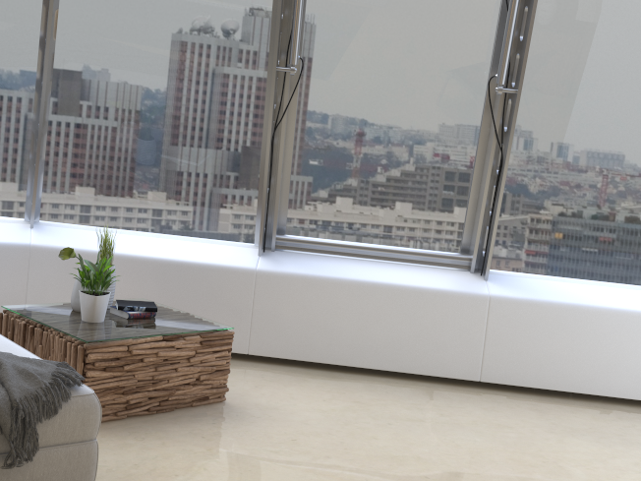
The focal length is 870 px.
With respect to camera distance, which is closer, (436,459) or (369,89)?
(436,459)

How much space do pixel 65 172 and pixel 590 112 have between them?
364 cm

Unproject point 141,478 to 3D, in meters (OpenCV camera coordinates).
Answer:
(-0.75, 1.00, 3.66)

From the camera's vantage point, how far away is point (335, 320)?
19.1 feet

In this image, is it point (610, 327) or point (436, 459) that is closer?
point (436, 459)

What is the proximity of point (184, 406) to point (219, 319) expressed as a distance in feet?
3.93

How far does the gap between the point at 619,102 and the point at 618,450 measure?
2.28 metres

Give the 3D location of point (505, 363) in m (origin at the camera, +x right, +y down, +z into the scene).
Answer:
(1.21, 0.80, 5.83)

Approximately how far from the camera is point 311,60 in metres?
5.79

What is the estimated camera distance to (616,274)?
6266 mm

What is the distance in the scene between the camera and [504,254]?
6245mm

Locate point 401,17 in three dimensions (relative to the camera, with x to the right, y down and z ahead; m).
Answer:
(0.53, -1.45, 5.66)

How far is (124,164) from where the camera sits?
20.1ft

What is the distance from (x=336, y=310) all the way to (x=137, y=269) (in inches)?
53.6

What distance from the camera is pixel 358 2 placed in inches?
222

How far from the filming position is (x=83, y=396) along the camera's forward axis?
335 centimetres

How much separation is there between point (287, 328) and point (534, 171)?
198 cm

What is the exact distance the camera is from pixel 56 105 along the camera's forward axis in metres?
5.97

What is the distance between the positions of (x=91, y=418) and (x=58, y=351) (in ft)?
3.47

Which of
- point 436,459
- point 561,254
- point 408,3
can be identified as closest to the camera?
point 436,459

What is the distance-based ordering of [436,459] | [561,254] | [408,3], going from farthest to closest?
[561,254] > [408,3] > [436,459]

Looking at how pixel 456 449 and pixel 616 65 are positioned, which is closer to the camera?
pixel 456 449

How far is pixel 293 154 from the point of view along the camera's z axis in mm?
6038
